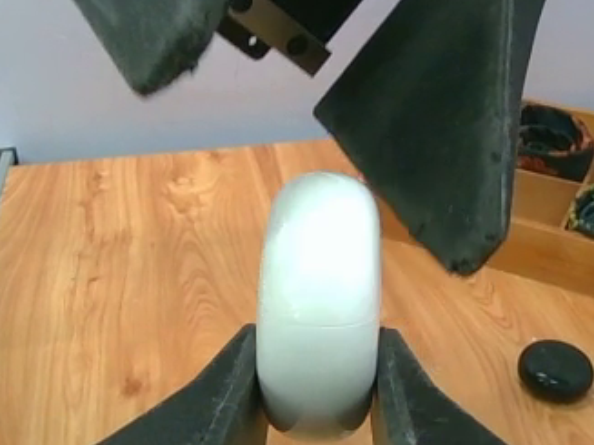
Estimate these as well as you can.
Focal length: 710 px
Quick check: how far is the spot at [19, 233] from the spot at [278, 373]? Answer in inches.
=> 22.3
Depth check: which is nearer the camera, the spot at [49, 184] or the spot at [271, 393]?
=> spot at [271, 393]
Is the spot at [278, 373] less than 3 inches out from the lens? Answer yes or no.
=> no
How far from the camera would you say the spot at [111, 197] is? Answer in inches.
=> 26.7
